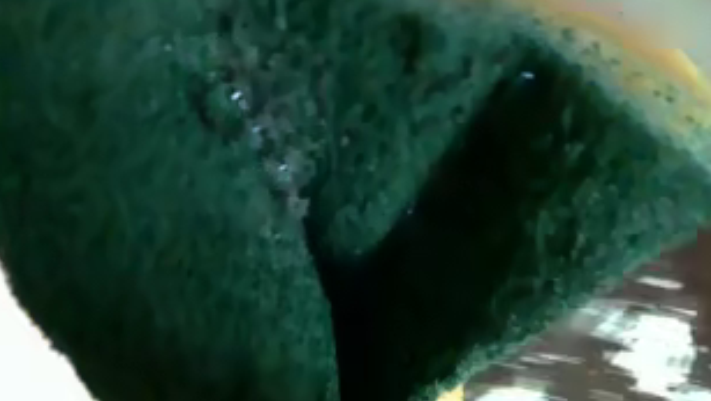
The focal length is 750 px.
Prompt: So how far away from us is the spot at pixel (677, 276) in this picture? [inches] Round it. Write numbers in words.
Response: Ten inches.

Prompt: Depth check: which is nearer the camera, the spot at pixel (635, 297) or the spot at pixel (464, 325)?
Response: The spot at pixel (464, 325).

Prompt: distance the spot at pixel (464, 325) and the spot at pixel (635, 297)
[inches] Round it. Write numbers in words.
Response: Seven inches.

